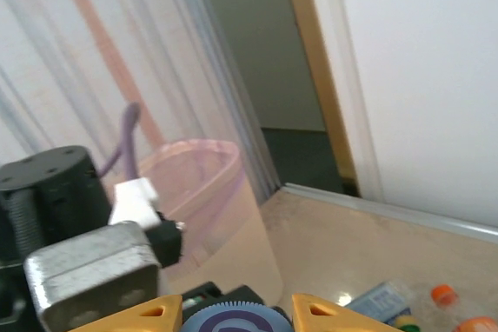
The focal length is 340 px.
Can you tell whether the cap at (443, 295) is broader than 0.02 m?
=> Yes.
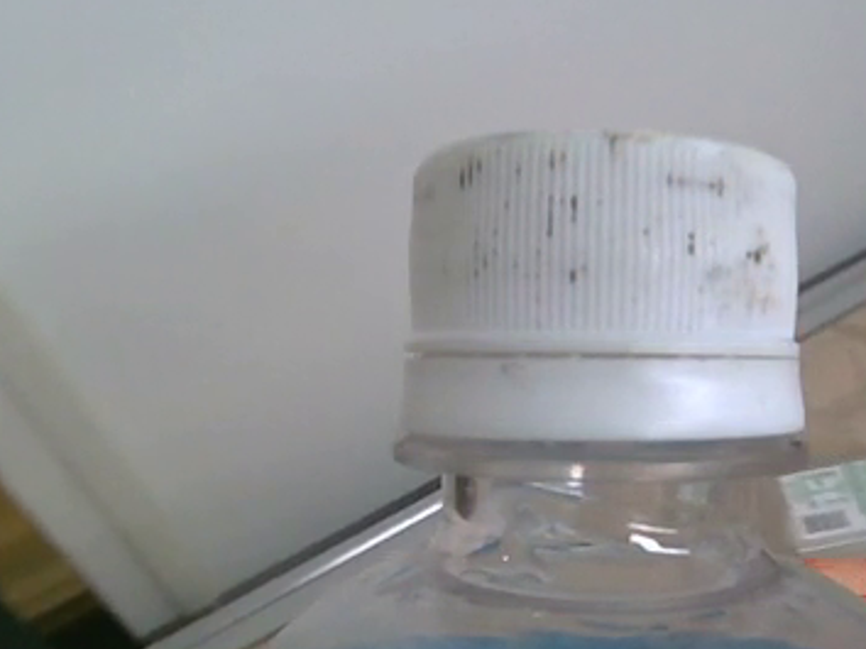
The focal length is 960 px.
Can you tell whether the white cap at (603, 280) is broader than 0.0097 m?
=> Yes.
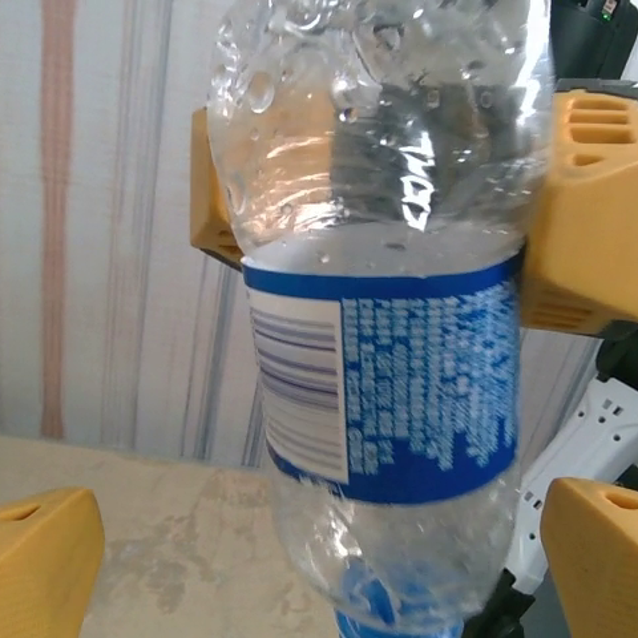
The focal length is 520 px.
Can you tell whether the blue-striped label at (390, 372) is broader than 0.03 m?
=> Yes.
